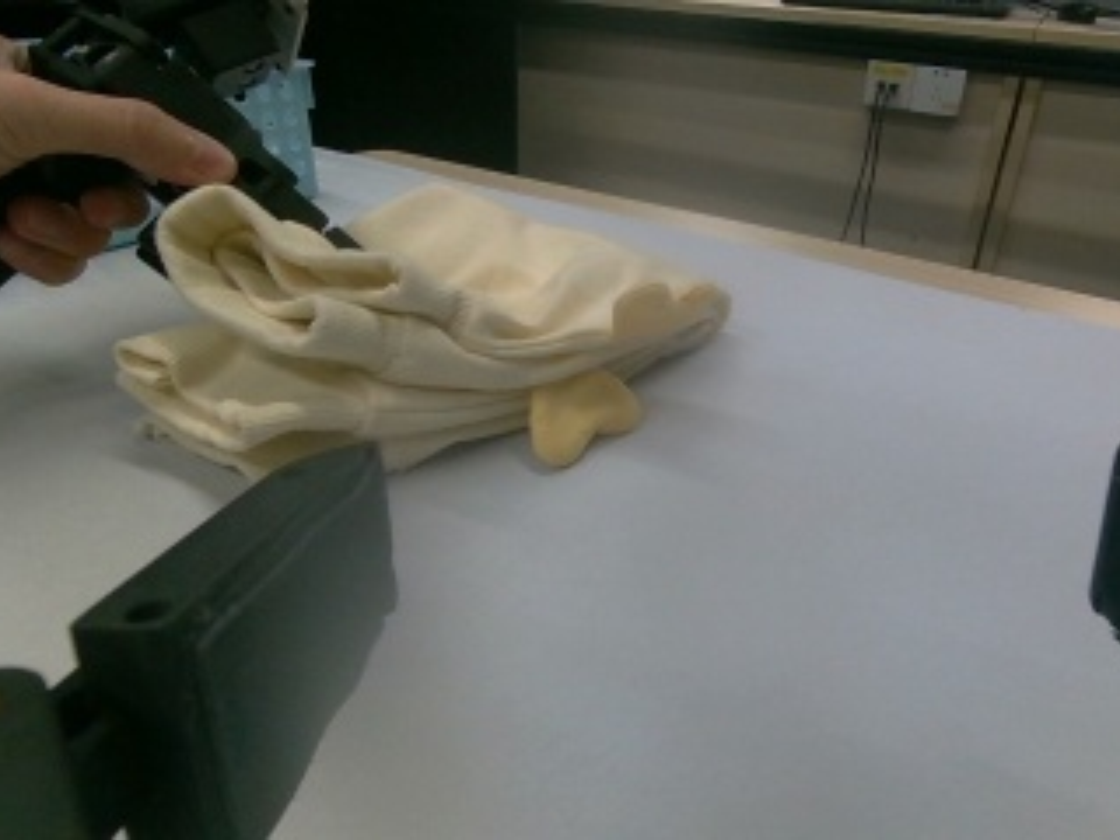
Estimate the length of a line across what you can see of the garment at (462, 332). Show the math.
Actual size ≈ 20.3 cm
Edges: (162, 332), (715, 332)
Apparent size = 715 - 162 = 553 px
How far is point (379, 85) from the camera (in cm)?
121.8
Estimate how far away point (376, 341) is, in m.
0.22
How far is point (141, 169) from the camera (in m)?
0.25
